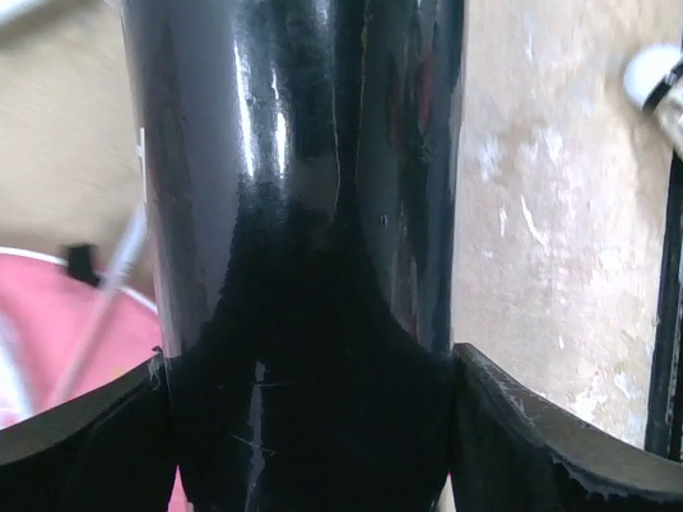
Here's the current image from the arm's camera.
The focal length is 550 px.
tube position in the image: (294,143)
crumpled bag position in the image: no crumpled bag in this image
